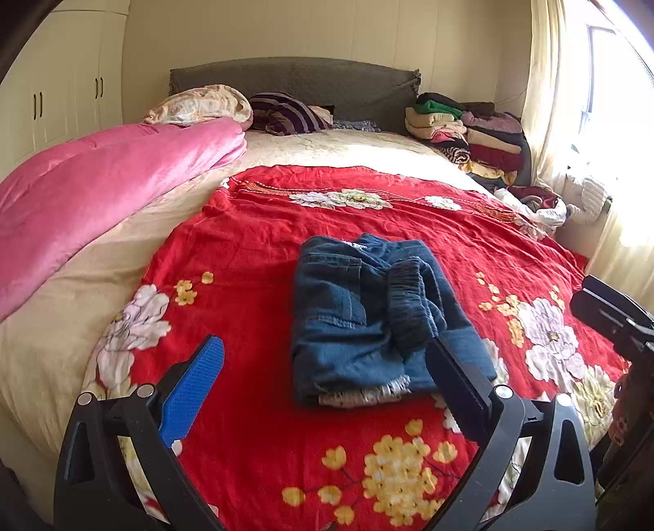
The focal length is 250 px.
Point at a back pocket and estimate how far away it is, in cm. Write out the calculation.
Position in the image: (328, 281)
Opposite edges: (295, 288), (360, 291)
Size in pixels = √((360 − 295)² + (291 − 288)²) = 65 px
True size ≈ 6.3 cm
Distance from the camera = focal length × true size / size in pixels = 250 × 6.3 / 65 = 24.2 cm
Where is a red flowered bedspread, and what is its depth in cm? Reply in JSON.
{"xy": [273, 463], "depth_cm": 14.4}
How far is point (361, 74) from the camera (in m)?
1.557
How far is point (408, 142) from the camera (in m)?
1.403
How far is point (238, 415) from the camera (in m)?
0.169
